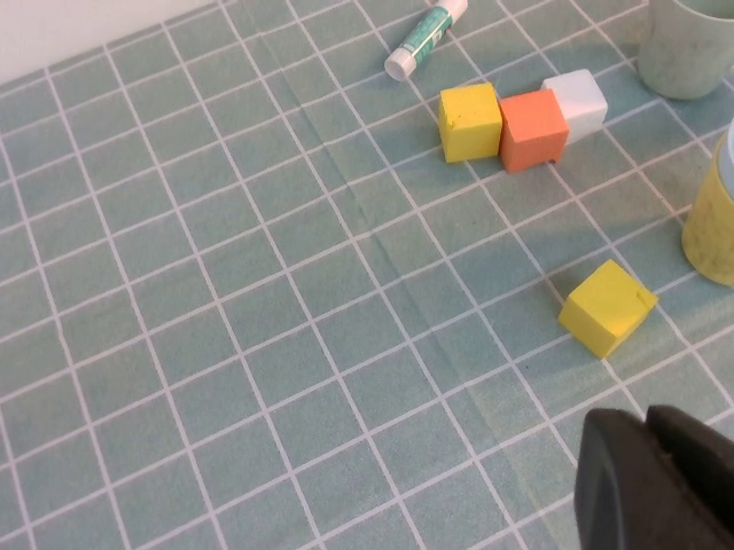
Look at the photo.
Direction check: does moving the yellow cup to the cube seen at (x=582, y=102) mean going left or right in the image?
left

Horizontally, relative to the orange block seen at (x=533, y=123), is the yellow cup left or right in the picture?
right

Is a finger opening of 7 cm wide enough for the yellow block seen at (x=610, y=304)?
yes

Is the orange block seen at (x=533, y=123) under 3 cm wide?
no

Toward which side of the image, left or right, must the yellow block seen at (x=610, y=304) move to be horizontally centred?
left

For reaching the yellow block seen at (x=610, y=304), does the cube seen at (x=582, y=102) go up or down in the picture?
down

